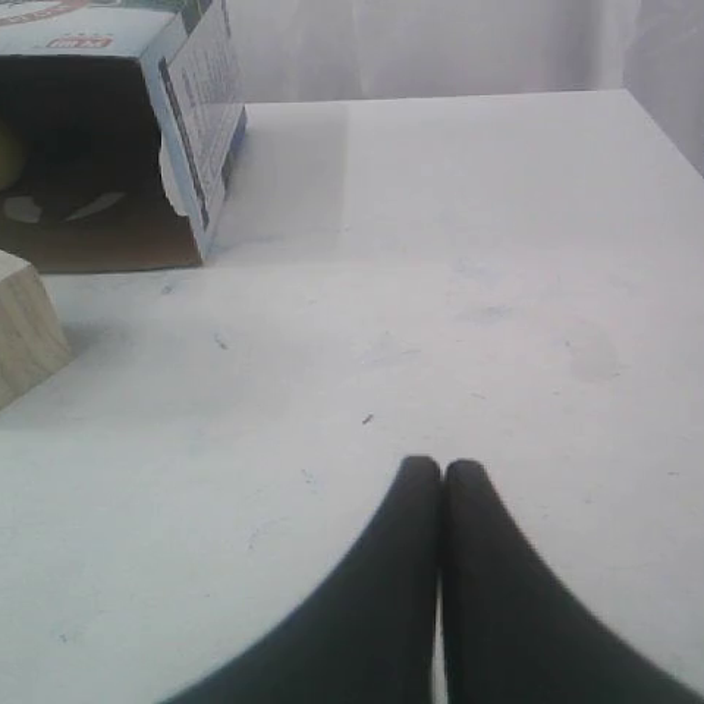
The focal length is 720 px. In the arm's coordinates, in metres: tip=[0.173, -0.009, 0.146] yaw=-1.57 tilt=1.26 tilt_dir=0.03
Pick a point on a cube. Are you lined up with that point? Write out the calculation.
Cube: pixel (11, 330)
Spot straight below the gripper: below the image
Error right in the image ≈ -0.221 m
Error up in the image ≈ 0.210 m
Image right, in the arm's axes = (cos(yaw), sin(yaw)) = (cos(-1.57), sin(-1.57)) = (0.001, -1.000)
Image up, in the arm's axes = (-sin(yaw), cos(yaw)) = (1.000, 0.001)
Move = error right × image right + error up × image up = -0.221 × (0.001, -1.000) + 0.210 × (1.000, 0.001) = (0.210, 0.221) m
Target = tip + move = (0.173, -0.009) + (0.210, 0.221) = (0.383, 0.212) m
Distance to move = √(0.210² + 0.221²) = 0.305 m
Lined up (within 0.02 m)? 0.305 ≥ 0.02, so no
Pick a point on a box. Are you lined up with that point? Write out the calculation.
Box: pixel (189, 88)
Spot straight below the gripper: below the image
Error right in the image ≈ -0.166 m
Error up in the image ≈ 0.388 m
Image right, in the arm's axes = (cos(yaw), sin(yaw)) = (cos(-1.57), sin(-1.57)) = (0.001, -1.000)
Image up, in the arm's axes = (-sin(yaw), cos(yaw)) = (1.000, 0.001)
Move = error right × image right + error up × image up = -0.166 × (0.001, -1.000) + 0.388 × (1.000, 0.001) = (0.388, 0.166) m
Target = tip + move = (0.173, -0.009) + (0.388, 0.166) = (0.561, 0.157) m
Distance to move = √(0.388² + 0.166²) = 0.422 m
Lined up (within 0.02 m)? 0.422 ≥ 0.02, so no
